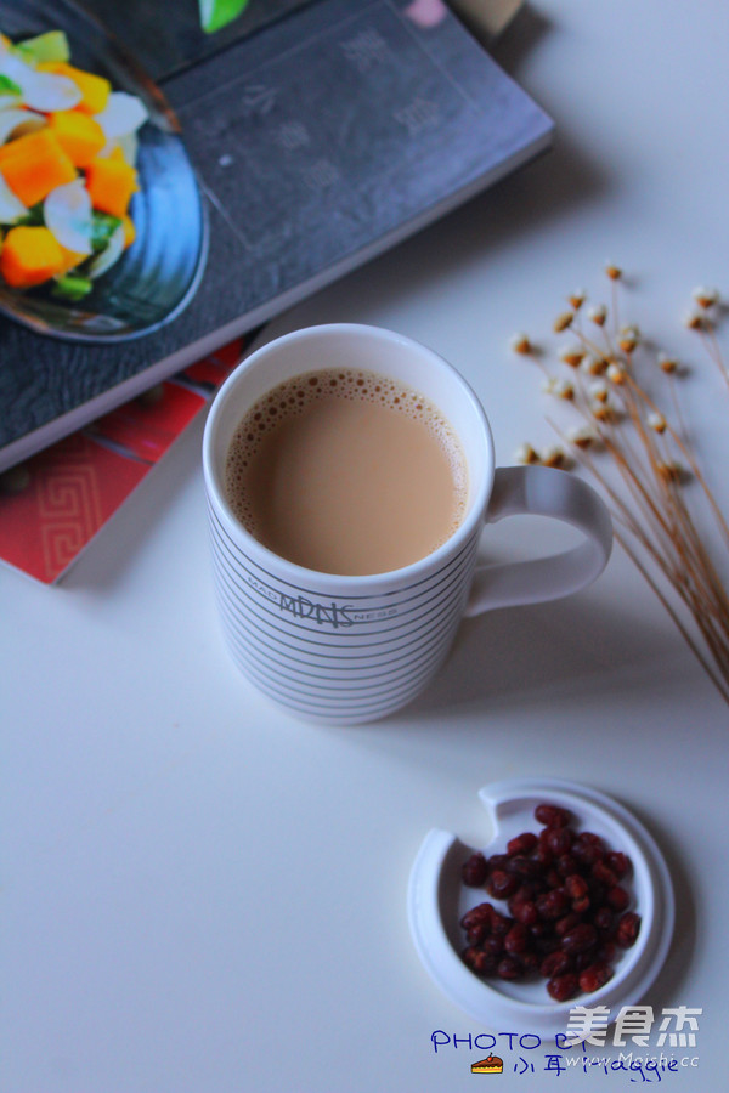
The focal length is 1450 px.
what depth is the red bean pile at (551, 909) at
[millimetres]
447 millimetres
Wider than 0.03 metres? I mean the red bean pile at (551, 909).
yes
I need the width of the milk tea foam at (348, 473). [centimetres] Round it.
7 centimetres
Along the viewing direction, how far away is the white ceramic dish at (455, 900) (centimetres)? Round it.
46 centimetres
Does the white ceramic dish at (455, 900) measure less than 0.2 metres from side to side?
yes
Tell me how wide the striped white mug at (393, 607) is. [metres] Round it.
0.10 metres
